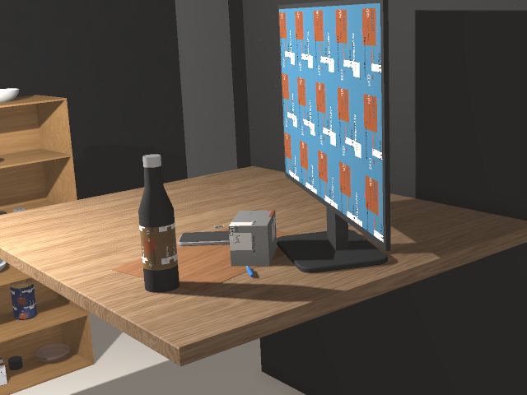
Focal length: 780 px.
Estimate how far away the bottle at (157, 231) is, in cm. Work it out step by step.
Actual size ≈ 23.3 cm
Edges: (151, 155), (162, 291)
Size in the image = √((162 - 151)² + (291 - 155)²) = 136 px
Depth = focal length · actual size / size in the image = 780 · 23.3 / 136 = 133.6 cm
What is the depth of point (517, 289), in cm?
171.5
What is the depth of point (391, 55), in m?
1.88
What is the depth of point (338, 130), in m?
1.37
